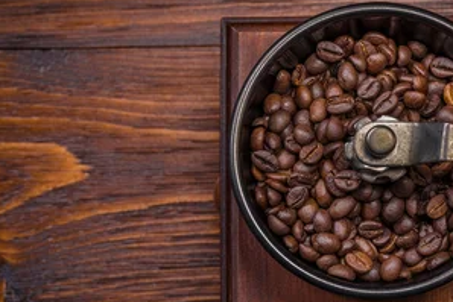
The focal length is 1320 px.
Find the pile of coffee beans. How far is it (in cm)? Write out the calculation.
Location: (338, 190)
Opposite edges: (316, 47), (426, 269)
Size in pixels = √((426 - 316)² + (269 - 47)²) = 248 px
Actual size ≈ 9.6 cm
Distance from the camera = focal length · actual size / size in pixels = 1320 · 9.6 / 248 = 51.1 cm
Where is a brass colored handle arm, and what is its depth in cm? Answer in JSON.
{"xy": [450, 149], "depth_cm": 46.7}
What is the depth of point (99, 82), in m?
0.604
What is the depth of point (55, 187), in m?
0.602
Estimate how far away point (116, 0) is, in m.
0.607
